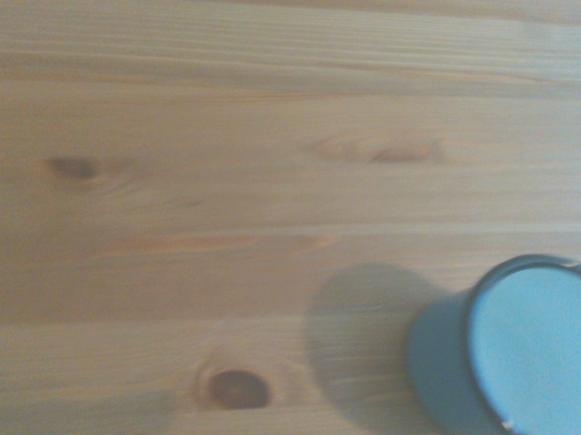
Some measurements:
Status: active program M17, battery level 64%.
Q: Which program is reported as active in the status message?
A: Program M17
Q: Out of the mug near column 508, row 348 and the surface at column 157, row 164, which is closer in?
A: mug near column 508, row 348
Q: Checking: how far is the mug near column 508, row 348 from the surface at column 475, row 69 in mm? Roughly is fine.
A: 202
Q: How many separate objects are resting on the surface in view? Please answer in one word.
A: One
Q: Say whether the surface at column 456, row 116 is located less than 190 millimetres from the camera that shot this.
A: No.
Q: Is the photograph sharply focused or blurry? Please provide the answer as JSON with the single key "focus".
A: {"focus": "blurry"}
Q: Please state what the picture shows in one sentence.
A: The picture shows a light wooden surface with dark knots and a blue, dark-rimmed mug partly visible in the lower right corner.
Q: Does the surface at column 457, row 250 fall at a range of less than 490 millimetres from the camera?
A: Yes.
